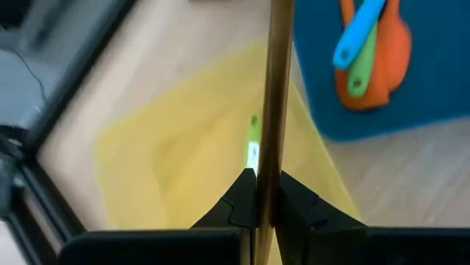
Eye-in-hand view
The breadth of the green utensil at (360,73) is about 1.4 centimetres.
From one end to the other, the green utensil at (360,73) is roughly 5.0 centimetres.
